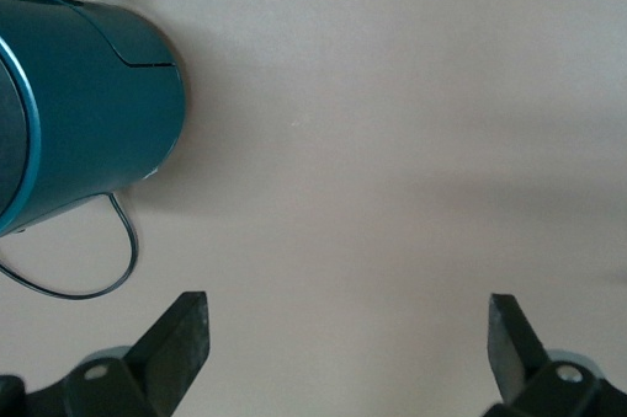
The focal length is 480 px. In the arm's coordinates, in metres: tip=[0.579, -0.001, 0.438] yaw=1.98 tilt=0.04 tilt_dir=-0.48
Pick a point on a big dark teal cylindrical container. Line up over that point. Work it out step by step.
Big dark teal cylindrical container: at (79, 115)
Where the gripper would land: (382, 153)
Error right in the picture ≈ -0.249 m
Error up in the picture ≈ 0.063 m
Picture right, in the arm's axes = (cos(yaw), sin(yaw)) = (cos(1.98), sin(1.98)) = (-0.398, 0.917)
Picture up, in the arm's axes = (-sin(yaw), cos(yaw)) = (-0.917, -0.398)
Move = error right × picture right + error up × picture up = -0.249 × (-0.398, 0.917) + 0.063 × (-0.917, -0.398) = (0.041, -0.253) m
Goal = tip + move = (0.579, -0.001) + (0.041, -0.253) = (0.620, -0.254) m
Length of the move = √(0.041² + (-0.253)²) = 0.256 m
Lined up to begin with (within 0.02 m)? 0.256 ≥ 0.02, so no
